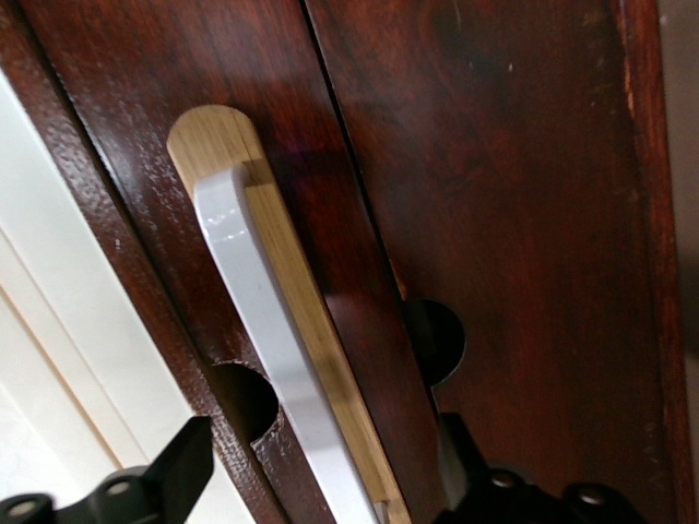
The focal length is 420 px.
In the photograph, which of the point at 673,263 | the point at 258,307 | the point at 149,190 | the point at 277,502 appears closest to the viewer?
the point at 258,307

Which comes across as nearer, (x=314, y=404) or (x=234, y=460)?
(x=314, y=404)

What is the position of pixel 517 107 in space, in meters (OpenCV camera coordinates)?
(0.058, -0.057, 0.149)

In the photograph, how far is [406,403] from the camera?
181 millimetres

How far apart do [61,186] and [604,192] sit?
19.7cm

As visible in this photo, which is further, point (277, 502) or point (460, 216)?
point (277, 502)

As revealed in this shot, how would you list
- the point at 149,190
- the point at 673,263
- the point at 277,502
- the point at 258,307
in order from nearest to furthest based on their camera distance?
the point at 258,307
the point at 149,190
the point at 673,263
the point at 277,502

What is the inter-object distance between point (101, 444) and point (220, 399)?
0.056 m

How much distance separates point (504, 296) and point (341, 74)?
0.104m

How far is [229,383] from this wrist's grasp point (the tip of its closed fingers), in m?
0.041

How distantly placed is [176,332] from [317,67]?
0.361ft

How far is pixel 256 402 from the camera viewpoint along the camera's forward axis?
181 mm

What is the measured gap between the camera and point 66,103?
0.449 feet

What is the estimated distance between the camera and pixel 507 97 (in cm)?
14.8

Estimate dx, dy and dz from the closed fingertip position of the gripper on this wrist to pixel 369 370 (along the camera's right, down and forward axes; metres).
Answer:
(0.019, -0.010, 0.012)

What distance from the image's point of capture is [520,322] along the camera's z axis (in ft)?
0.573

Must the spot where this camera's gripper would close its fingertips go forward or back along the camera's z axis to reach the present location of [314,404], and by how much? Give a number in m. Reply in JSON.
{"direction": "back", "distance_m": 0.024}

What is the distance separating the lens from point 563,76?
0.484 ft

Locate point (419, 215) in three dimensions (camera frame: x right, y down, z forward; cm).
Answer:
(2.5, -2.0, 15.7)

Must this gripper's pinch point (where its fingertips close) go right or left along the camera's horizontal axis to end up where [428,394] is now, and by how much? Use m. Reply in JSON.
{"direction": "right", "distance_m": 0.045}

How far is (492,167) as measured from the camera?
15.5 cm

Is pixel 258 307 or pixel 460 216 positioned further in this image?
pixel 460 216

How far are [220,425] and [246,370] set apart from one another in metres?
0.027

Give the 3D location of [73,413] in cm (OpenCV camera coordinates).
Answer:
(-11.4, 5.9, 17.2)

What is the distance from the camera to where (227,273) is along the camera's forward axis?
123mm

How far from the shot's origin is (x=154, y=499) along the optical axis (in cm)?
10.4

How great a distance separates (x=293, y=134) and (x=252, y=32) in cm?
3.4
